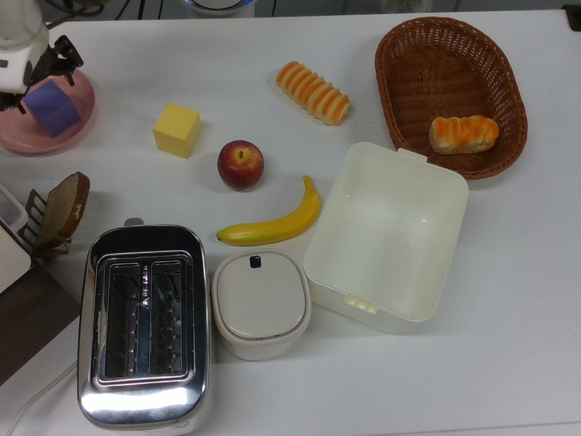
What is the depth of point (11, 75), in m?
0.705
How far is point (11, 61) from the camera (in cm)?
70.4
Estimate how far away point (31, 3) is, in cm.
66.6
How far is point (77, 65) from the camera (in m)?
0.877
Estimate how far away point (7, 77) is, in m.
0.705
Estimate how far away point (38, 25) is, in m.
0.707
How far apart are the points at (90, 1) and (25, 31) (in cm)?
9.2
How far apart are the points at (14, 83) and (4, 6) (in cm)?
11.0
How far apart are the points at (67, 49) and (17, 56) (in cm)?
13.6
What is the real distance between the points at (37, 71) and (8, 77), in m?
0.079
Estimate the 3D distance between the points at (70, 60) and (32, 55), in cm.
16.4
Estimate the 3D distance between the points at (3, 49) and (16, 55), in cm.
1.7
